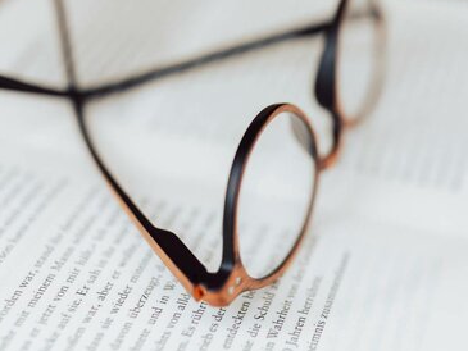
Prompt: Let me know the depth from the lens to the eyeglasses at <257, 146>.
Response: about 0.329 m

